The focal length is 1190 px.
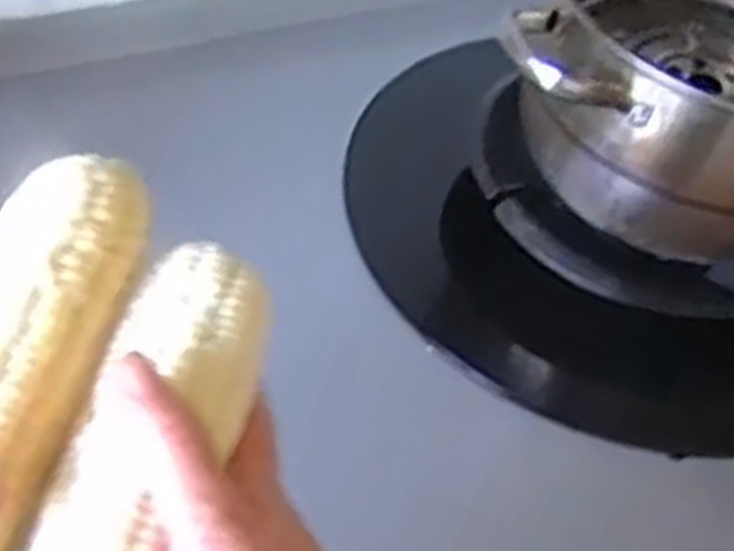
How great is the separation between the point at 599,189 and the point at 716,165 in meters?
0.075

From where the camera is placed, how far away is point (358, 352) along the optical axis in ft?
3.027

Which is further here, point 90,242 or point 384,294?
point 384,294

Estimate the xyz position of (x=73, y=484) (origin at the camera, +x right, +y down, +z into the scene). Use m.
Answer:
(-0.080, 0.057, 0.314)

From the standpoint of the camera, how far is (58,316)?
0.339 meters

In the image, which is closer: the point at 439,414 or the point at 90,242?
the point at 90,242

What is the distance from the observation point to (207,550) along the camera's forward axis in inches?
11.69

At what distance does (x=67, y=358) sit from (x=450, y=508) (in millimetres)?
590

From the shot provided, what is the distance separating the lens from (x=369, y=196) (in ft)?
3.017

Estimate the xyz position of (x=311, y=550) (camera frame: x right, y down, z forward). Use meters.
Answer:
(-0.015, 0.073, 0.311)

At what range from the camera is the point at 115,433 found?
31.6cm

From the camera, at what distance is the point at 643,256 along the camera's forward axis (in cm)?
83.0

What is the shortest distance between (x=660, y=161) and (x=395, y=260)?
221mm

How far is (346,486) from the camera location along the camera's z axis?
911mm

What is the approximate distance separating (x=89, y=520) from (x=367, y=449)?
61.1 cm

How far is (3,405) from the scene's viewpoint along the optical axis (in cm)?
31.7

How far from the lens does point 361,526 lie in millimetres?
906

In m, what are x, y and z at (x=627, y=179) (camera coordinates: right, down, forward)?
(0.165, -0.060, 0.782)

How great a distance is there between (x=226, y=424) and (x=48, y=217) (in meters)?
0.083

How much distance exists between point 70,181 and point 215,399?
8.5cm
